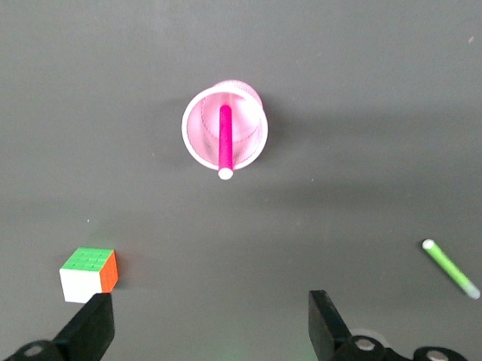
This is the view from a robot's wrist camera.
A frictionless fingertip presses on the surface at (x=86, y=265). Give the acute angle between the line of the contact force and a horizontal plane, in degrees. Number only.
0

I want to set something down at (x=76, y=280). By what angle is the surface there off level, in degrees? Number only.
1

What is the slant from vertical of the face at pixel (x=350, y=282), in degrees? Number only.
90

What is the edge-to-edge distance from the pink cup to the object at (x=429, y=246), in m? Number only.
0.296

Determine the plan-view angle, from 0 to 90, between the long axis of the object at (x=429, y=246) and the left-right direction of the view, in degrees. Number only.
45

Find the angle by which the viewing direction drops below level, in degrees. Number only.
68

